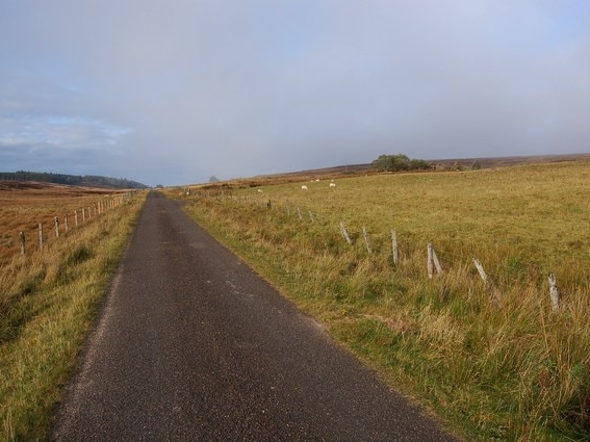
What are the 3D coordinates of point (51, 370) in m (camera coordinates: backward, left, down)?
(-5.02, 3.17, 1.95)

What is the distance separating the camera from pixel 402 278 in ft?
32.3

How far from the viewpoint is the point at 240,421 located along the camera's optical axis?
3892mm

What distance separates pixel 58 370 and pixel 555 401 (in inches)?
229

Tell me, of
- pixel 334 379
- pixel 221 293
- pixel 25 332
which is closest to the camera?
pixel 334 379

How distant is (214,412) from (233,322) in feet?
8.83

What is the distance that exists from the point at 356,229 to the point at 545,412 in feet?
53.7

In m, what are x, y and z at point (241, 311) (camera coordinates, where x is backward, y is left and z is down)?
(-7.34, 1.01, 1.72)

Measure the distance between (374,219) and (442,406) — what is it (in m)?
19.3

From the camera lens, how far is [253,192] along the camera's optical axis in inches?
2570

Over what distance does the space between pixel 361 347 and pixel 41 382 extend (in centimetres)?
417

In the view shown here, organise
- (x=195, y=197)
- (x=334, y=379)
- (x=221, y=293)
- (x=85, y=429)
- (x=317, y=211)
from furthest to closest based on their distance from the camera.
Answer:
(x=195, y=197) > (x=317, y=211) > (x=221, y=293) > (x=334, y=379) > (x=85, y=429)

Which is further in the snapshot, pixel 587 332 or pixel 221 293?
pixel 221 293

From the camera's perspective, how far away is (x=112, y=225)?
79.7 ft

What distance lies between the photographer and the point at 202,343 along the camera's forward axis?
5.85m

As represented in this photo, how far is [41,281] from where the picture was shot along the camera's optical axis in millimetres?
10074

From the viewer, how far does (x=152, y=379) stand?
4.82m

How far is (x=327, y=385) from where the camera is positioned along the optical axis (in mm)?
4579

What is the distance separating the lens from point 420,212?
82.0ft

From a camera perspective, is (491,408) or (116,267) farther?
(116,267)

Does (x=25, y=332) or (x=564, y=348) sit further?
(x=25, y=332)

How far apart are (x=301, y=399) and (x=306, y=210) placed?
26092 millimetres

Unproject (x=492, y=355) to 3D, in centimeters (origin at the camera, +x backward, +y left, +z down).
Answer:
(-490, -250, 170)
